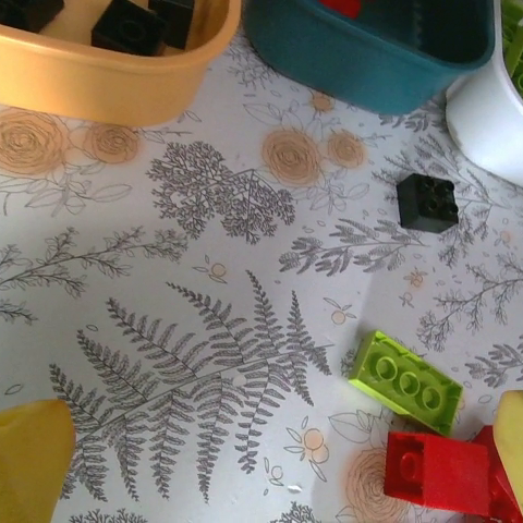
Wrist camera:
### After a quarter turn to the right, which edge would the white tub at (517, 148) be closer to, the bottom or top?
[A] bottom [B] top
A

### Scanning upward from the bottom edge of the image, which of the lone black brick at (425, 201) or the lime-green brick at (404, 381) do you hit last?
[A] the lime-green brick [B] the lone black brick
B

